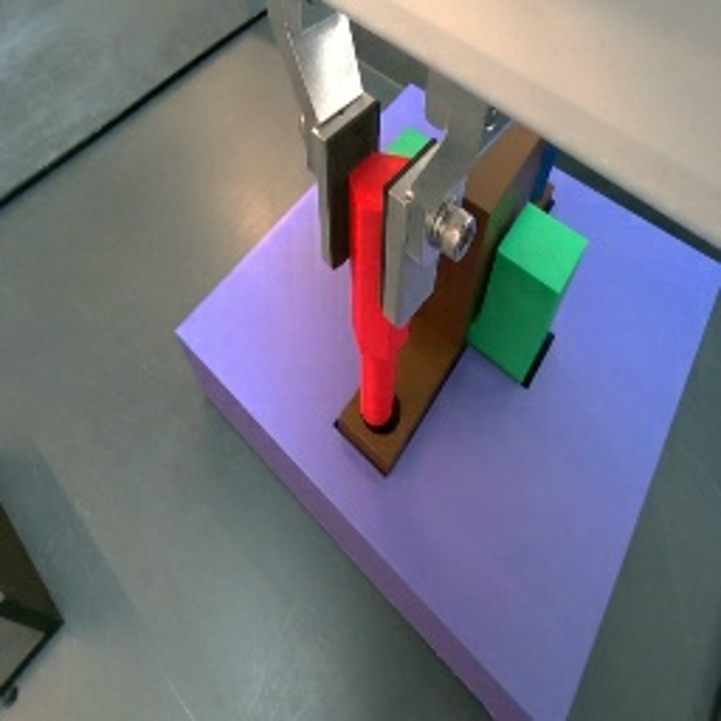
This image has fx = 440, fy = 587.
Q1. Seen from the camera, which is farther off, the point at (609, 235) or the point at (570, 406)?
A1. point at (609, 235)

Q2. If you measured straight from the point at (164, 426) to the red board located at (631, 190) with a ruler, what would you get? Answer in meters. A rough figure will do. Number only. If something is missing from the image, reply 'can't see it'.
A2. can't see it

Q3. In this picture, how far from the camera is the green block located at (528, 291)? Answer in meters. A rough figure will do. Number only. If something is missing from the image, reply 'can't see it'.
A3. 0.19

